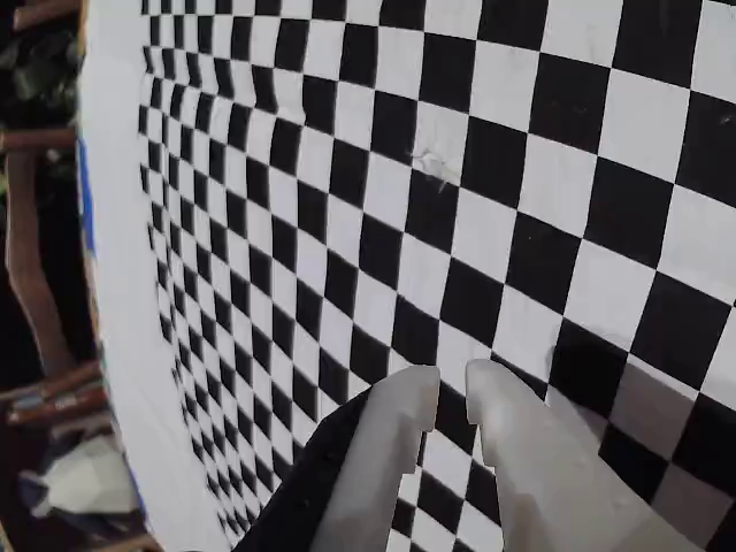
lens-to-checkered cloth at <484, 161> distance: 16.1 cm
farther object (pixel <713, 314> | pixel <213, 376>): Pixel <213, 376>
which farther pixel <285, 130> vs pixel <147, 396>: Pixel <147, 396>
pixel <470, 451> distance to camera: 19.0 cm
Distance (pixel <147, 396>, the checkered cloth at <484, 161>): 44.5 cm
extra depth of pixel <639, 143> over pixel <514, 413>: 2.6 cm
